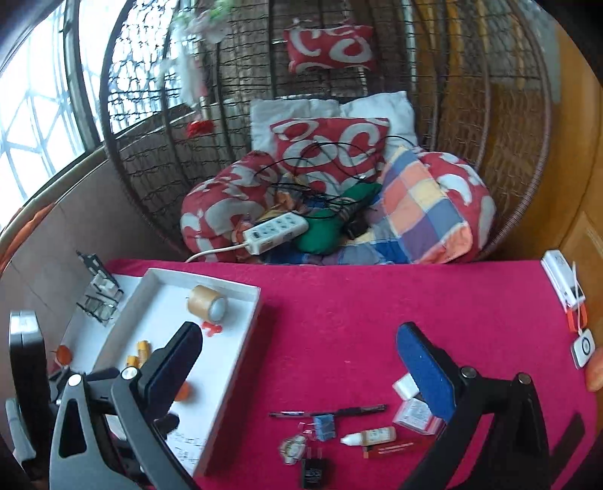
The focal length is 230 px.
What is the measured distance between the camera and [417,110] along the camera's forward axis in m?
0.61

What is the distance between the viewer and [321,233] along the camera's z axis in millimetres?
478

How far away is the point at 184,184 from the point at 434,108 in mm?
794

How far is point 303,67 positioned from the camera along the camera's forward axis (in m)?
0.61

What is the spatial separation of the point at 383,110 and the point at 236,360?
0.80m

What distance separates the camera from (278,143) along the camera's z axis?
26.69 inches

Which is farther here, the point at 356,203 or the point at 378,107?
the point at 378,107

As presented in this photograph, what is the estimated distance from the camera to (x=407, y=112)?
23.66 inches

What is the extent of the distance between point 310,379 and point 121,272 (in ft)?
1.65

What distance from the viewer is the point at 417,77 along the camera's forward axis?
55.2 cm

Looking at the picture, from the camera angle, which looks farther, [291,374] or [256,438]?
[291,374]

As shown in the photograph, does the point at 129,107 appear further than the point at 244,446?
Yes

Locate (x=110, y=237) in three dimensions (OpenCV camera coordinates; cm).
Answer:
(-53.4, -4.8, 49.9)

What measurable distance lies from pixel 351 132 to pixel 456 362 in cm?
66.8

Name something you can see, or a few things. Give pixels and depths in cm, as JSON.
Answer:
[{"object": "power strip", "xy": [274, 232], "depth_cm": 45.7}, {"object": "wicker chair", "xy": [470, 124], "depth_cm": 43.6}]

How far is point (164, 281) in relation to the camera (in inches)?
16.16

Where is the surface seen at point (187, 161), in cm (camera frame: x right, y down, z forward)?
(-32.3, -26.9, 57.7)

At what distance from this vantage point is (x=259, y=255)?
479mm
